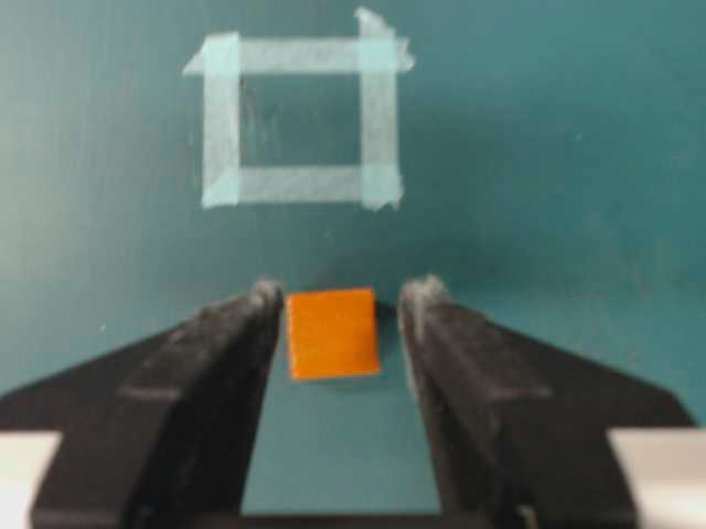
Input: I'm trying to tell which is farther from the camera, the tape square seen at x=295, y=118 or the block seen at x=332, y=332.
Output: It's the tape square.
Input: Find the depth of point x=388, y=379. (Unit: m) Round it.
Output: It's about 0.23 m away.
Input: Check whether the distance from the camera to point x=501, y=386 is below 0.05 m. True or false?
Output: False
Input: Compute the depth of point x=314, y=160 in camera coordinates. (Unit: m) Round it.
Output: Somewhere near 0.24 m.
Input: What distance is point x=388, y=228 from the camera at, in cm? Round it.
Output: About 24 cm.
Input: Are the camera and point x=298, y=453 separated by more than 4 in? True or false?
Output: True
